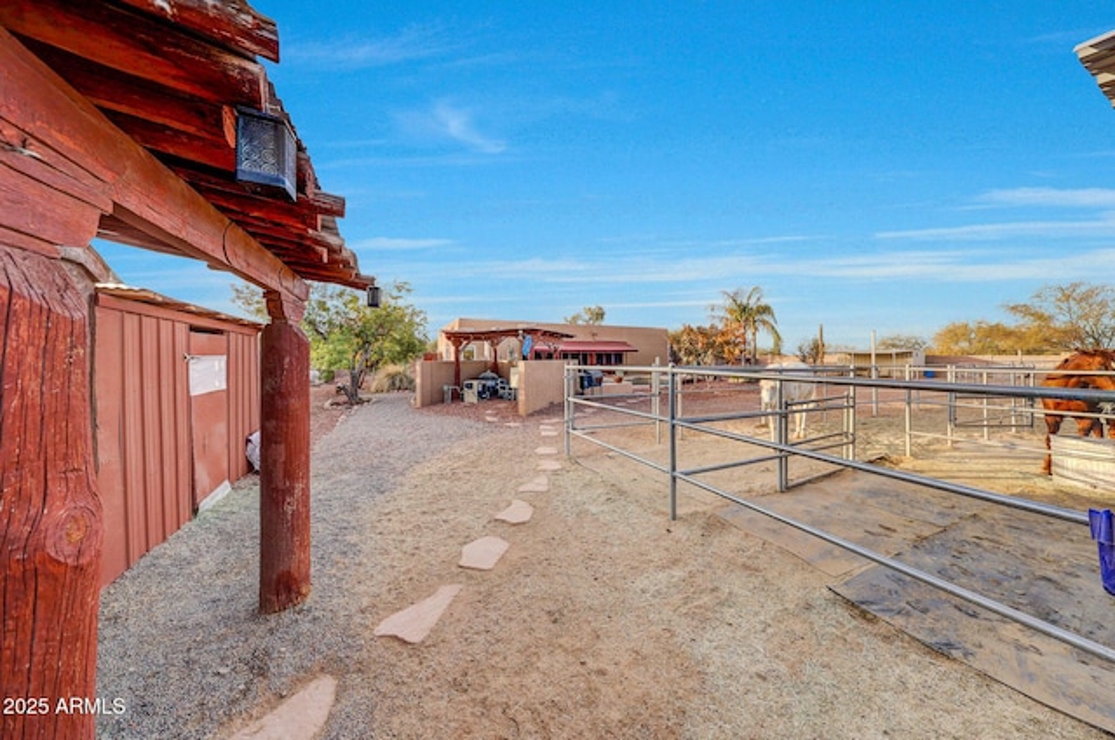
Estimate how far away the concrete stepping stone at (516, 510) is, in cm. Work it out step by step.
Edges: (494, 516), (532, 515)
Actual size ≈ 31.2 cm
Size in pixels = √((532 - 494)² + (516 - 515)²) = 38 px
Focal length ≈ 430 px
Depth = focal length · actual size / size in pixels = 430 · 31.2 / 38 = 353.1 cm
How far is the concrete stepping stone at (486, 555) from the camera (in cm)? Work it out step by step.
Edges: (460, 551), (506, 551)
Actual size ≈ 30.3 cm
Size in pixels = 506 - 460 = 46 px
Depth = focal length · actual size / size in pixels = 430 · 30.3 / 46 = 283.2 cm
